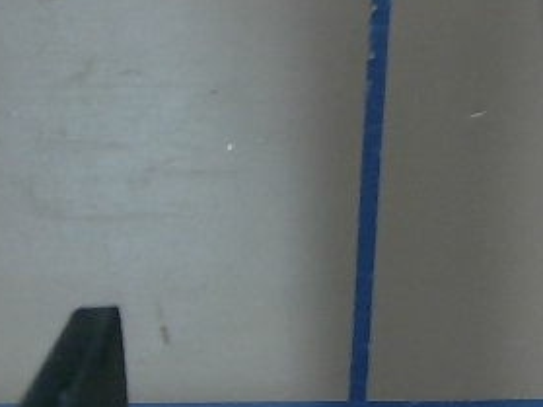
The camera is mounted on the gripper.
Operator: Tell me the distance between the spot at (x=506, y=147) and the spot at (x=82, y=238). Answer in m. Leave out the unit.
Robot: 0.217
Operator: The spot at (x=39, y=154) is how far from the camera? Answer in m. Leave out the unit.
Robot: 0.452
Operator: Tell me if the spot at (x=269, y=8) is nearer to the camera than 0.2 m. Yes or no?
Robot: no
